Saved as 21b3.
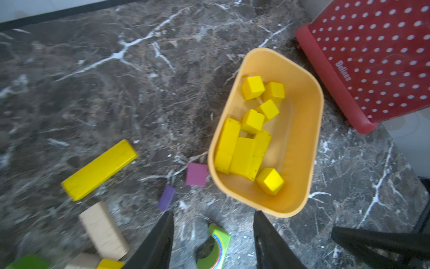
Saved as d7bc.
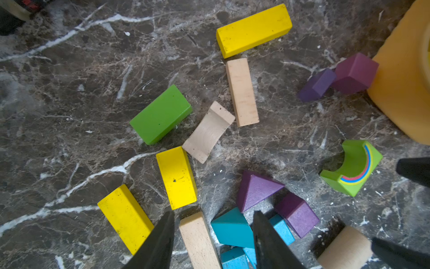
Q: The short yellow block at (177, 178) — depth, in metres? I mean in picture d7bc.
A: 0.159
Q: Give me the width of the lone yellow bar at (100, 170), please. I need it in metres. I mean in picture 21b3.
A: 0.032
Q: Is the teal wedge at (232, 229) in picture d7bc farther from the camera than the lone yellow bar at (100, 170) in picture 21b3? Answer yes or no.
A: No.
